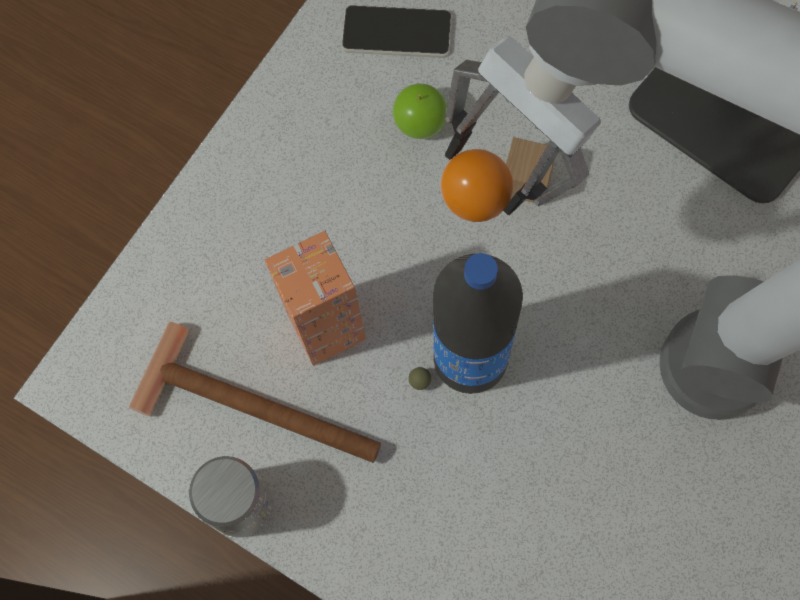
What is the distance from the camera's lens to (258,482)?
1171 millimetres

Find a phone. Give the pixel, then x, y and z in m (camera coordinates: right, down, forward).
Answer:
[396,31], at (-0.005, -0.347, 1.444)

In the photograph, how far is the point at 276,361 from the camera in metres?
1.321

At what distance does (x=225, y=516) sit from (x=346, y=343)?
0.835 ft

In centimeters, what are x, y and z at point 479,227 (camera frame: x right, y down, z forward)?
(9.7, -8.9, 136.6)

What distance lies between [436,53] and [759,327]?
582 millimetres

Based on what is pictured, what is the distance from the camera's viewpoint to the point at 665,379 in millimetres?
1283

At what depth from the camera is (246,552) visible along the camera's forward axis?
2127mm

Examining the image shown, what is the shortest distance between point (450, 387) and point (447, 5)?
0.513 m

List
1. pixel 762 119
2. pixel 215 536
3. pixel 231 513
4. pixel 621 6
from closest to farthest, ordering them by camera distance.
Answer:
pixel 621 6 → pixel 231 513 → pixel 762 119 → pixel 215 536

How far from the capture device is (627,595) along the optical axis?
1.227m

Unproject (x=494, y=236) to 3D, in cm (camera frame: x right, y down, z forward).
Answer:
(11.5, -7.7, 136.2)

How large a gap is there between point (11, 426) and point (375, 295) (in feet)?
3.852

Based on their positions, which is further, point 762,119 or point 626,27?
point 762,119

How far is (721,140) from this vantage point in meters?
1.381

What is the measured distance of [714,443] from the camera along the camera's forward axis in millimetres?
1275

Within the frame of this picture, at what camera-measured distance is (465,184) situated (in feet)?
3.367

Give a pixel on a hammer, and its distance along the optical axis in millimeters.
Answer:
(238, 399), 1282 millimeters

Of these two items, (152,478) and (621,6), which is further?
(152,478)
